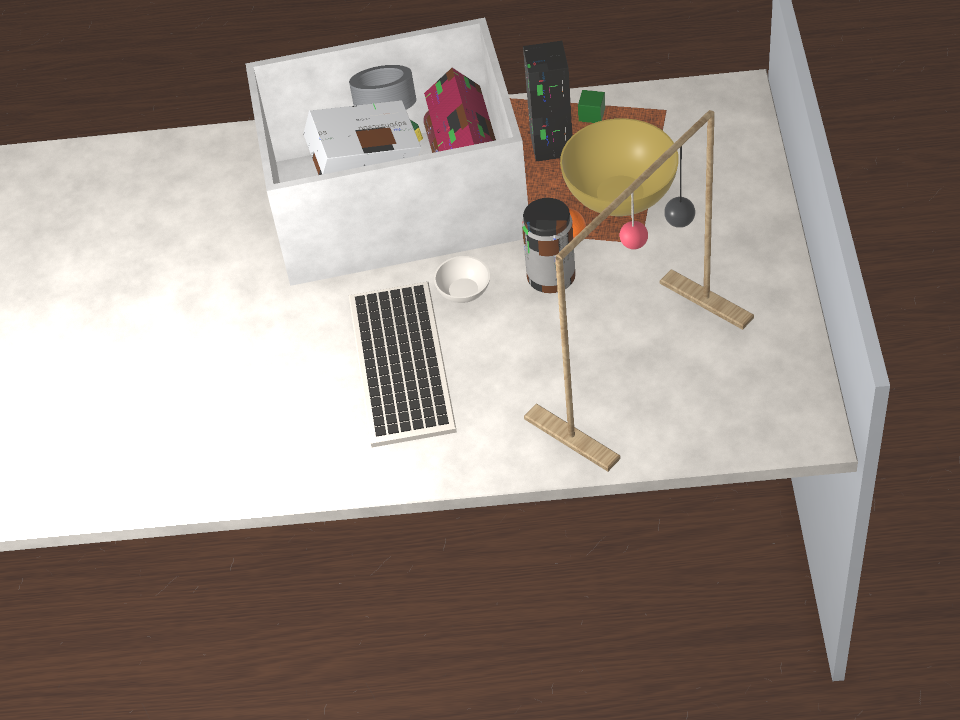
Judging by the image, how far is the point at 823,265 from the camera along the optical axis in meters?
2.771

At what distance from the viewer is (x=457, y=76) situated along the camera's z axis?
2938 mm

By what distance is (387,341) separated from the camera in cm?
278.7

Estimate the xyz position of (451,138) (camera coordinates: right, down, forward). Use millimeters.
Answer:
(-46, -356, 2870)

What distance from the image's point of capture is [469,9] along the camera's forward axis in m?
4.278

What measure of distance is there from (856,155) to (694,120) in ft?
3.026

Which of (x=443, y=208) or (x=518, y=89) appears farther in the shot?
(x=518, y=89)

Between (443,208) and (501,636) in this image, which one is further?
(501,636)

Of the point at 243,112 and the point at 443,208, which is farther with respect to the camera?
the point at 243,112

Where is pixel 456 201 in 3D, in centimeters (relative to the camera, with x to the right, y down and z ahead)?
(-3.7, -25.1, 282.5)

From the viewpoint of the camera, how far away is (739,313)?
2.771 meters

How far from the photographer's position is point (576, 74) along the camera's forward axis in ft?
13.463

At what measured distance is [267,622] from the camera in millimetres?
3252

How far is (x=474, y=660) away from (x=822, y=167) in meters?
1.082

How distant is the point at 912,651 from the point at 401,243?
1.145m

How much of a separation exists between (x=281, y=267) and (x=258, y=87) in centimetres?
30.1

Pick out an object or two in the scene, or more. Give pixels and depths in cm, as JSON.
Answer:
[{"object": "cube", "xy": [591, 106], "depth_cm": 304.9}, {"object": "bowl", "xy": [462, 279], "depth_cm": 287.3}]

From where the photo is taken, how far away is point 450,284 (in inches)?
112.90
